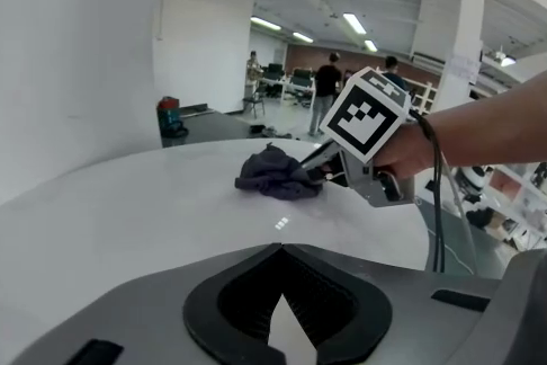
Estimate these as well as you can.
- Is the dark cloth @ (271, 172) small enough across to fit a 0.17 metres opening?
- yes
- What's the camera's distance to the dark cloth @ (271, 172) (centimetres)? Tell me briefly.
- Along the camera's viewing axis, the dark cloth @ (271, 172) is 26.7 centimetres out.
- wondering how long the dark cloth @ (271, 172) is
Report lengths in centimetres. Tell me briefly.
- The maximum extent of the dark cloth @ (271, 172) is roughly 12.4 centimetres.
